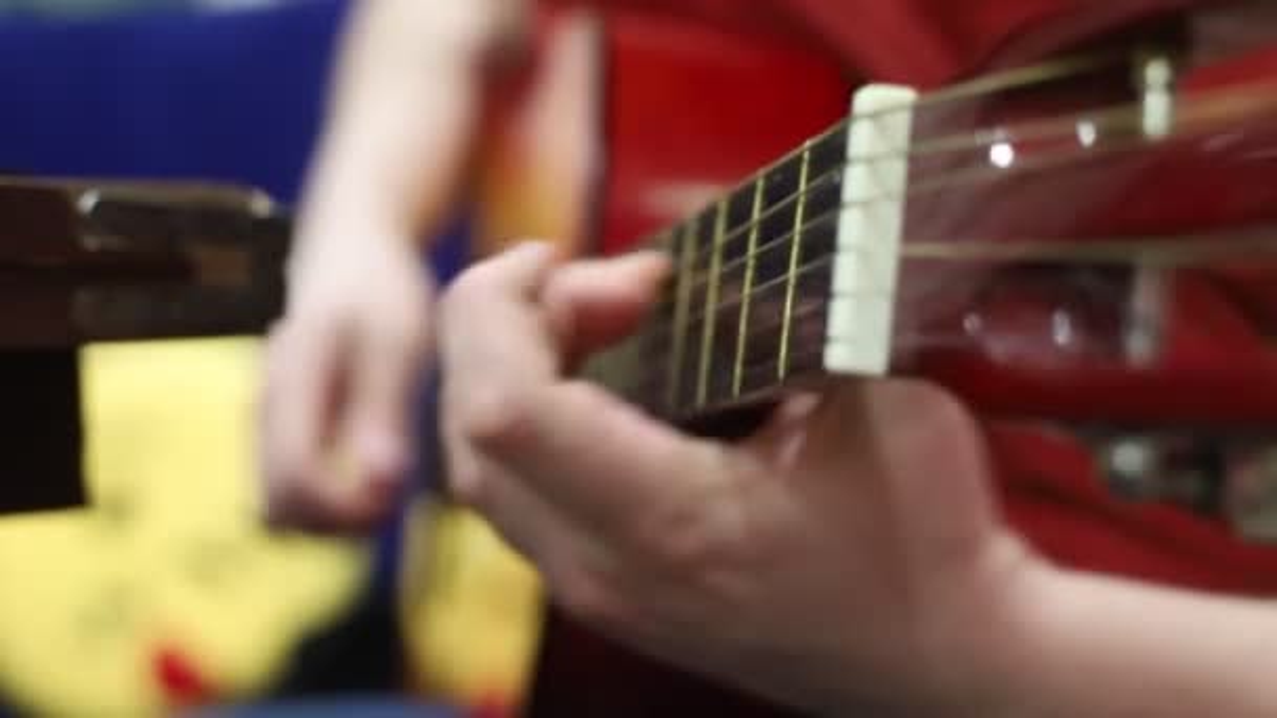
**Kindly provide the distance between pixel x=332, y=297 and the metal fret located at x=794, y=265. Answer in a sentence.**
Between pixel x=332, y=297 and the metal fret located at x=794, y=265, the distance is 20 cm.

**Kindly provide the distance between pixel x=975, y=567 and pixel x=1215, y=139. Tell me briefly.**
Between pixel x=975, y=567 and pixel x=1215, y=139, the distance is 11 cm.

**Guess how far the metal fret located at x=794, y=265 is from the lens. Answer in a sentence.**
The range from the camera to the metal fret located at x=794, y=265 is 45 cm.

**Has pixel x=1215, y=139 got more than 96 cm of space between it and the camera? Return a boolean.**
False

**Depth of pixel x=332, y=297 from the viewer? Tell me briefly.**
From the lens, pixel x=332, y=297 is about 63 cm away.

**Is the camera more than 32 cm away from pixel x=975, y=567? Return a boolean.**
True

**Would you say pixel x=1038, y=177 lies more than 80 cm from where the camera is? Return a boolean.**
False

